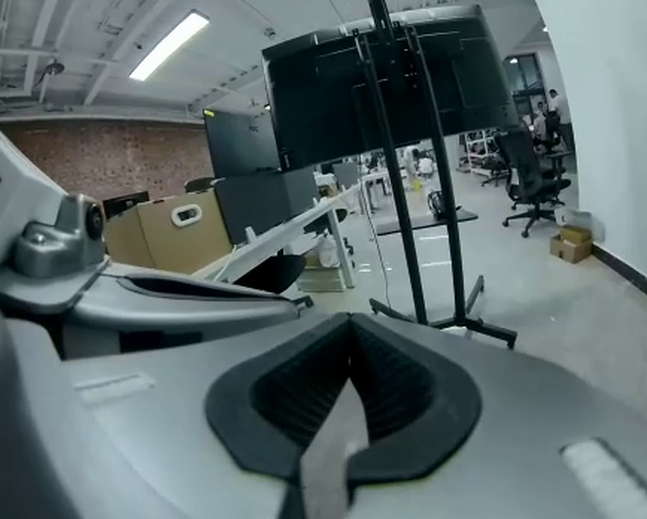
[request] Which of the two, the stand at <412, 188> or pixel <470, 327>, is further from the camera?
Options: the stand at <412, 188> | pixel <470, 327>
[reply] the stand at <412, 188>
